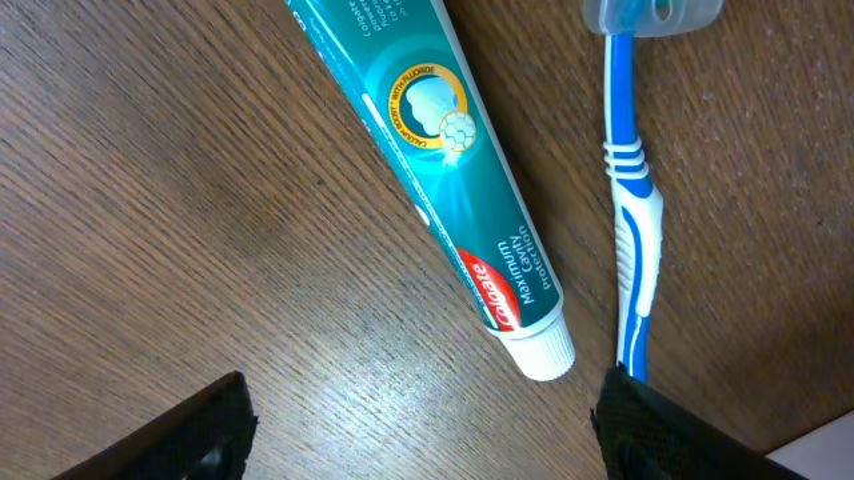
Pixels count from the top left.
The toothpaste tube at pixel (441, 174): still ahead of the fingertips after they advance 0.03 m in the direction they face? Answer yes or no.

No

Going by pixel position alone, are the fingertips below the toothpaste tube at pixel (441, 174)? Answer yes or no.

Yes

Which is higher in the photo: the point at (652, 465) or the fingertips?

The fingertips

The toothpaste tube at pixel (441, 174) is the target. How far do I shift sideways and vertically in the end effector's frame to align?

0.003 m right, 0.046 m up

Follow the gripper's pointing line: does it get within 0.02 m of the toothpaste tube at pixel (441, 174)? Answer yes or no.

No

